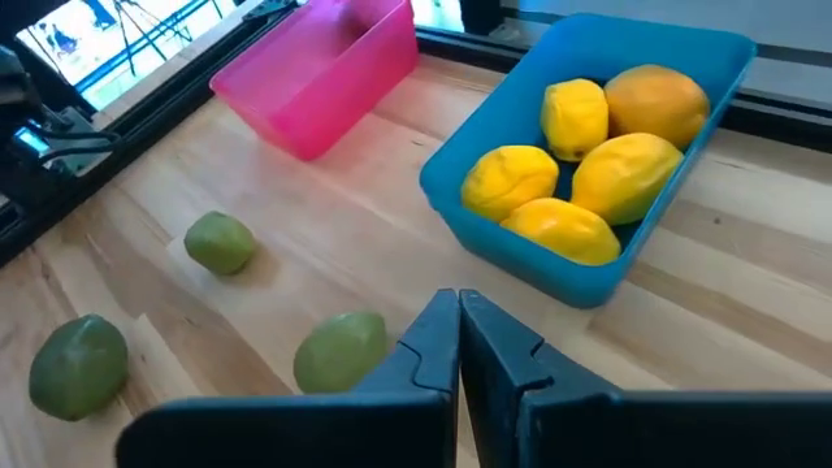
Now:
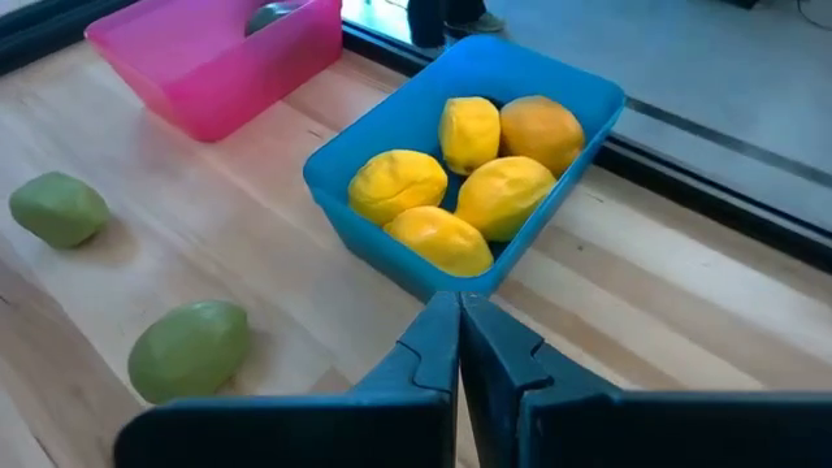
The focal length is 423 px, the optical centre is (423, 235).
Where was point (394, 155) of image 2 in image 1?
[502, 152]
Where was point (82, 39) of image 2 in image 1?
[212, 94]
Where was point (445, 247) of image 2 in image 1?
[568, 237]
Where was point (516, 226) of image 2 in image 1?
[643, 207]
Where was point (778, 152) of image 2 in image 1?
out of view
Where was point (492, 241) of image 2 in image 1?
[616, 225]
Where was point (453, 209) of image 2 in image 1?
[568, 198]
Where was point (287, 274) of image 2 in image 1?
[413, 280]
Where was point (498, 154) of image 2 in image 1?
[609, 134]
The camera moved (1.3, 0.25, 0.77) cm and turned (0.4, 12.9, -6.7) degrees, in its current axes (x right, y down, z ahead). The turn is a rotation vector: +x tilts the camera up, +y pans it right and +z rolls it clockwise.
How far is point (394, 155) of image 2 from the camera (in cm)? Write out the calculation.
Match in image 1: (502, 152)
Lens distortion: small
Without the rotation = (502, 152) rotated by (-0.4, -12.9, 6.7) degrees = (415, 161)
Disparity in x = 415 − 394 = 21 px
Pixels from centre = 415 − 423 = -8 px
Depth = (focal length × move right − pixels from centre × move ahead) ÷ disparity = (423 × 1.3 − (-8) × 0.77) ÷ 21 = (549.9 − (-6.16)) ÷ 21 = 556.06 ÷ 21 = 26.5 cm
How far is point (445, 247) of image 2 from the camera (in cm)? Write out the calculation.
Match in image 1: (568, 237)
Lens distortion: small
Without the rotation = (568, 237) rotated by (-0.4, -12.9, 6.7) degrees = (467, 250)
Disparity in x = 467 − 445 = 22 px
Pixels from centre = 467 − 423 = 44 px
Depth = (focal length × move right − pixels from centre × move ahead) ÷ disparity = (423 × 1.3 − 44 × 0.77) ÷ 22 = (549.9 − 33.88) ÷ 22 = 516.02 ÷ 22 = 23.5 cm
